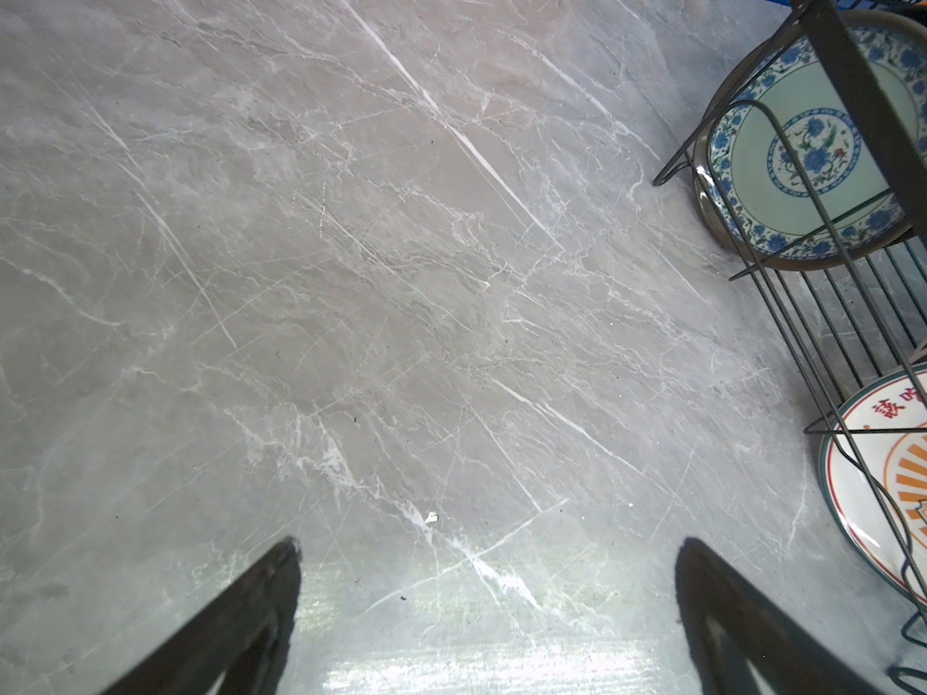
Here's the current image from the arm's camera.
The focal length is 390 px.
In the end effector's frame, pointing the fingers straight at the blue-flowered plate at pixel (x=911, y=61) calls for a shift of 24 centimetres to the right and 12 centimetres up.
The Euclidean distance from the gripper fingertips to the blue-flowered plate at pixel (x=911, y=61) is 33 centimetres.
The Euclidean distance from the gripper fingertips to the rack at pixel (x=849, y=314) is 42 centimetres.
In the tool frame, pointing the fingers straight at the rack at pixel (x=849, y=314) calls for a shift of 33 centimetres to the right and 5 centimetres down.
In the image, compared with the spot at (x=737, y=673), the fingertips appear higher.
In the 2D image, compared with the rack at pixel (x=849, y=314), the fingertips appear lower.
